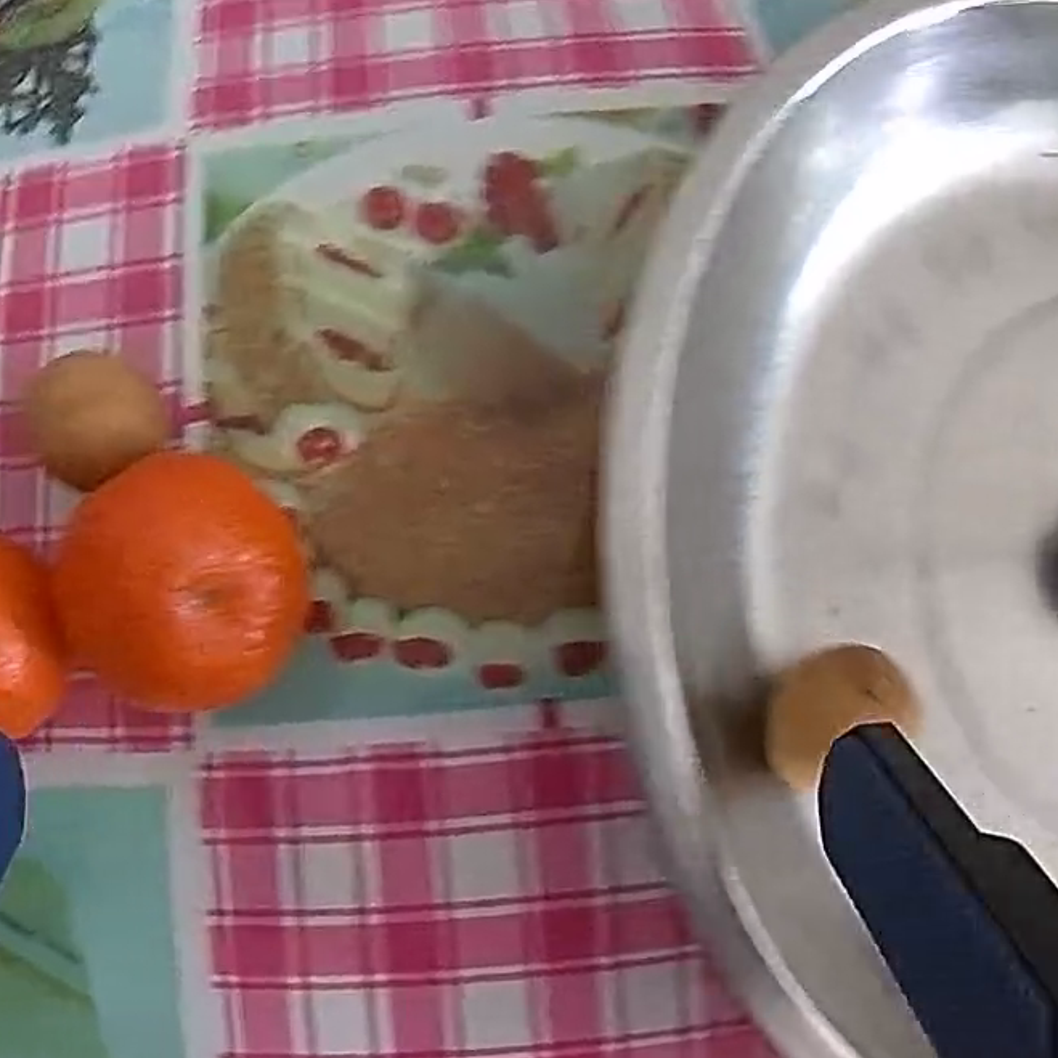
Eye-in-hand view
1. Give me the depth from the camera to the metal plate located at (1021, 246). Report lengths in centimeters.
17.3 cm
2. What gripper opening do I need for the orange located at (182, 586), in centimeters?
3.9 cm
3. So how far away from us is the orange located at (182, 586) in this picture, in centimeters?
13.8 cm
